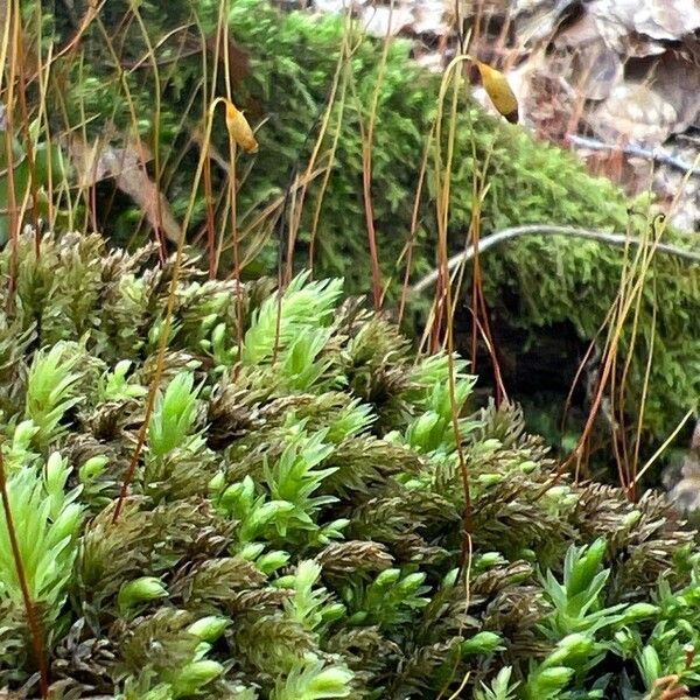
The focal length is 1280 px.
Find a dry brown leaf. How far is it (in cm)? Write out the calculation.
Position in the image: (125, 180)
Edge pixels: (74, 137), (181, 229)
Span in the image = √((181 − 74)² + (229 − 137)²) = 141 px
Actual span ≈ 1.1 cm
Depth = focal length × actual span ÷ span in the image = 1280 × 1.1 ÷ 141 = 10.0 cm
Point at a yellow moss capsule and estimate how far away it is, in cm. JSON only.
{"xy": [499, 91], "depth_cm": 6.9}
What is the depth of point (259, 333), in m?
0.086
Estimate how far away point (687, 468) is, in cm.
11.3
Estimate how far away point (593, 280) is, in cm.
11.4
